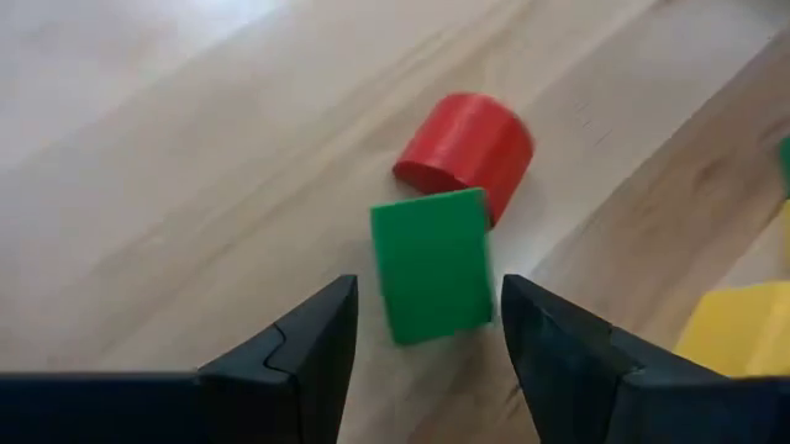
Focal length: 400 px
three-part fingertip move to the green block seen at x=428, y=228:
0.2 centimetres left / 2.0 centimetres up / 0.0 centimetres back
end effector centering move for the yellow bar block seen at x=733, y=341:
7.8 centimetres right / 0.9 centimetres down
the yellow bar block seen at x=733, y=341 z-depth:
10.4 centimetres
